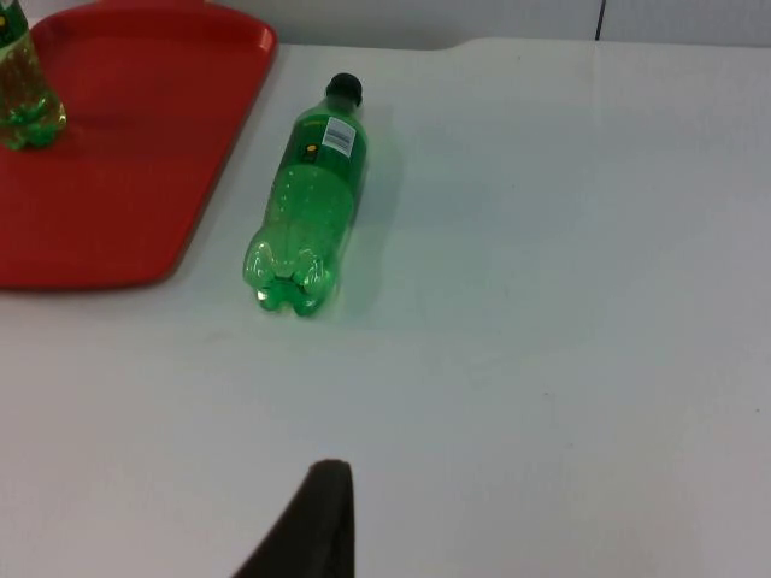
Input: What would you say the width of the bottle at (290, 264) is? I need it in m. Roughly is fine. Number only.
Output: 0.06
Input: The red tray at (157, 78) to the bottle at (290, 264), how far? I need it in m. Roughly is fine. Number only.
Output: 0.33
Input: What's the distance from my viewpoint to the black cap at (343, 84)? I need it in m. Roughly is fine. Number only.
Output: 0.62
